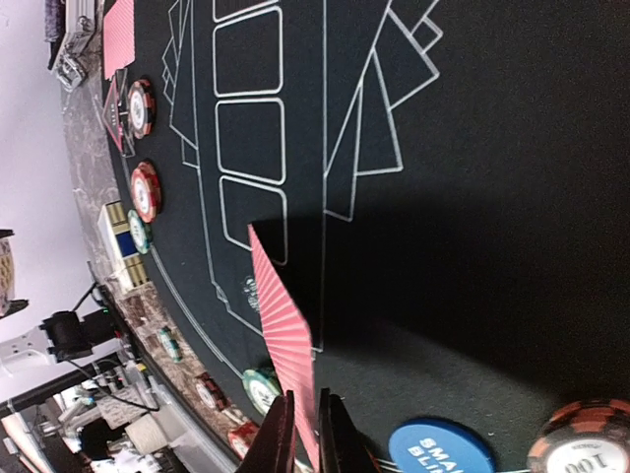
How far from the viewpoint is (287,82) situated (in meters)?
0.111

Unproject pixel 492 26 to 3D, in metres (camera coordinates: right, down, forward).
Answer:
(0.044, -0.050, 0.061)

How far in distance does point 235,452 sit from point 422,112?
377 millimetres

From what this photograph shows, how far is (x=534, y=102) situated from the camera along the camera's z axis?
0.200 ft

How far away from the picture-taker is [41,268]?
600 mm

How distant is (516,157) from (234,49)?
0.377 ft

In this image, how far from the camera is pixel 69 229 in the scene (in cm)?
63.4

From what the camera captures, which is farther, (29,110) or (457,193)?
(29,110)

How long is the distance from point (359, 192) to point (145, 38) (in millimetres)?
187

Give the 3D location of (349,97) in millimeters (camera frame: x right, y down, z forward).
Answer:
(13, -43, 96)

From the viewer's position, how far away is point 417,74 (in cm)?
7.9

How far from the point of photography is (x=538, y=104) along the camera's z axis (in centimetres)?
6.0

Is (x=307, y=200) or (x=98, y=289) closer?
(x=307, y=200)

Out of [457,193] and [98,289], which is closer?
[457,193]

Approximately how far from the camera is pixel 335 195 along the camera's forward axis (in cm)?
11.2

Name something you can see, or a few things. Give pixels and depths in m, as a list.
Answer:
- blue chip (439,446): 0.106 m

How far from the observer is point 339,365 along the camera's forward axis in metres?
0.137

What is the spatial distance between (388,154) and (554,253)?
54 mm
